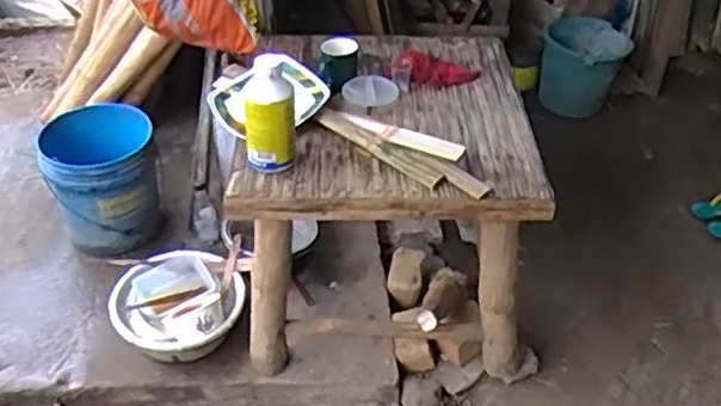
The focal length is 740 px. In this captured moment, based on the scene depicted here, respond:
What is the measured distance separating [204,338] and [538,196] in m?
0.830

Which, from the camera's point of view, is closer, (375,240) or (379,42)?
(379,42)

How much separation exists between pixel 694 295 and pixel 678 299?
0.162 feet

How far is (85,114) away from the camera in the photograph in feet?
6.819

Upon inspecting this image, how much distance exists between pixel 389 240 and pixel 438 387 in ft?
1.858

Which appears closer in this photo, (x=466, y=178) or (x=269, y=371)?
(x=466, y=178)

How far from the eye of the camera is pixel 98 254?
2020 millimetres

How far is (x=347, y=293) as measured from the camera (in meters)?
2.013

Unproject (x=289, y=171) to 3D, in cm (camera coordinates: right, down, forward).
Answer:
(-13.9, -6.2, 145.2)

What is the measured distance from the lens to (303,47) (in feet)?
6.412

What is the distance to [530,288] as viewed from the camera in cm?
204.7

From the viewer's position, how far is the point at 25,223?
7.523 ft

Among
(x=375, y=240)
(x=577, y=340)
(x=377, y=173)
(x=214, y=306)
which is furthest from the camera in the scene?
(x=375, y=240)

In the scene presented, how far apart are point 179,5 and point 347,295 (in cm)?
88.1

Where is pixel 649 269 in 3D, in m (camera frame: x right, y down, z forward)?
(0.850, 0.195, 2.178)

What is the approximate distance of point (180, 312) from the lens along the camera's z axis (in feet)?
5.877

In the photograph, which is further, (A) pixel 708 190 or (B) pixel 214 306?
(A) pixel 708 190

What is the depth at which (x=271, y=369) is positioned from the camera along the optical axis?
1.763 metres

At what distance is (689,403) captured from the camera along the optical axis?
5.841 ft

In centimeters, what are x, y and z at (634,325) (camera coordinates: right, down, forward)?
(74.1, 33.1, 200.7)

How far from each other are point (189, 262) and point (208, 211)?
30.3cm

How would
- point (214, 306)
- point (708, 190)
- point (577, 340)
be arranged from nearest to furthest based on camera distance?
point (214, 306)
point (577, 340)
point (708, 190)

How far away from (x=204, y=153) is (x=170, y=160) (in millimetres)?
443
